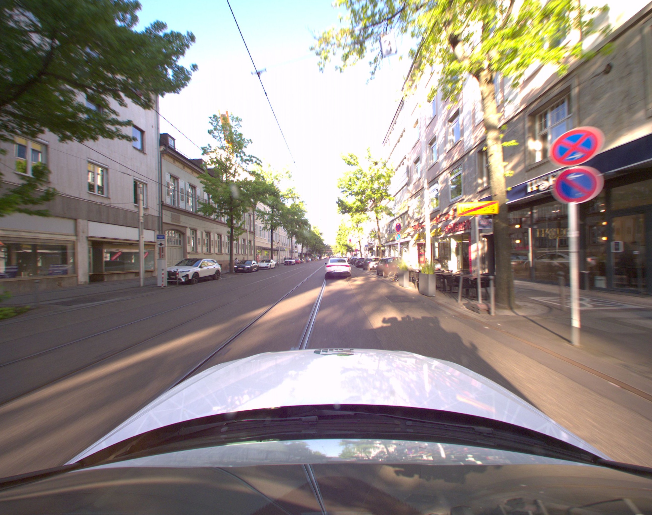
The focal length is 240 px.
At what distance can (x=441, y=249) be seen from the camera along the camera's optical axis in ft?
84.0

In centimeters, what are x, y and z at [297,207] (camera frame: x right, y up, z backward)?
(-586, 845, -4325)

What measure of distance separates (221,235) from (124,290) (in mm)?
20386

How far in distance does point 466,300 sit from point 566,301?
2.50 meters

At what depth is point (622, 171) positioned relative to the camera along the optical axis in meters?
6.50

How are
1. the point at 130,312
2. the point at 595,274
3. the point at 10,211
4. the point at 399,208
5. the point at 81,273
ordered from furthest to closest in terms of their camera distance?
the point at 399,208 → the point at 81,273 → the point at 595,274 → the point at 10,211 → the point at 130,312

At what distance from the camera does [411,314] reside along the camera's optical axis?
21.0ft

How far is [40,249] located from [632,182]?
26401 mm

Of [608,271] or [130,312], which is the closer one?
[130,312]

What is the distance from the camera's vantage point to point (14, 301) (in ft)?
28.2

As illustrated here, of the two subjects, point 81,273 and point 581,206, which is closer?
point 581,206

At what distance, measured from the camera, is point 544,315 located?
18.8ft

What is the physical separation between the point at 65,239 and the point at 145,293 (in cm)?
654

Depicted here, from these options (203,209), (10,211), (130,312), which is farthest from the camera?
(203,209)

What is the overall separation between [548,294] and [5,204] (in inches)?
679

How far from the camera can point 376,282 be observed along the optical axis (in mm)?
14627

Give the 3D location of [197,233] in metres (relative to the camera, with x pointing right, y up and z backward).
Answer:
(-14.20, 2.33, -25.97)

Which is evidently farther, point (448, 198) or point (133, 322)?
point (448, 198)

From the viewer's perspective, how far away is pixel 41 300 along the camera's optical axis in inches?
348

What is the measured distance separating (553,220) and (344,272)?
36.6 feet

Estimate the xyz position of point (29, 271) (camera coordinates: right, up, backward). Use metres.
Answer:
(-17.34, -0.87, -14.04)

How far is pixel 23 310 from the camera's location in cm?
742

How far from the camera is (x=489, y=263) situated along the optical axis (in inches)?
550
